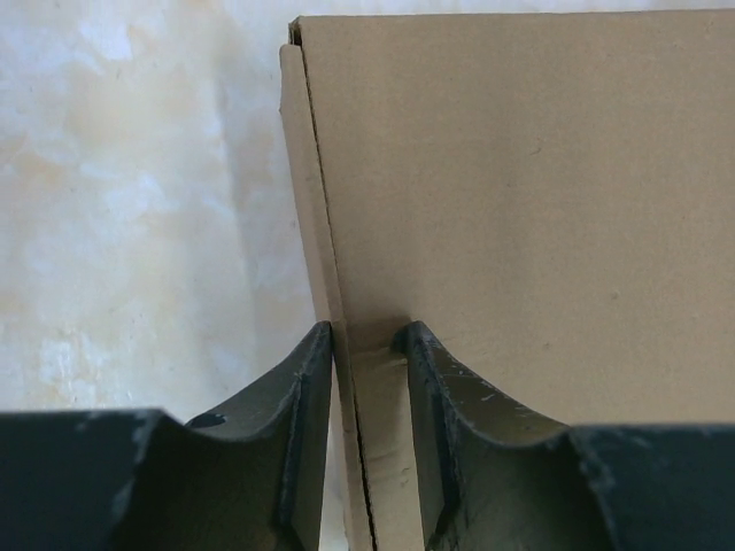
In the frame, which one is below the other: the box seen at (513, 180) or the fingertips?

The fingertips

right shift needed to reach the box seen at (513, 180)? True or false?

True

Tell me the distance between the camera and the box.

0.157 m

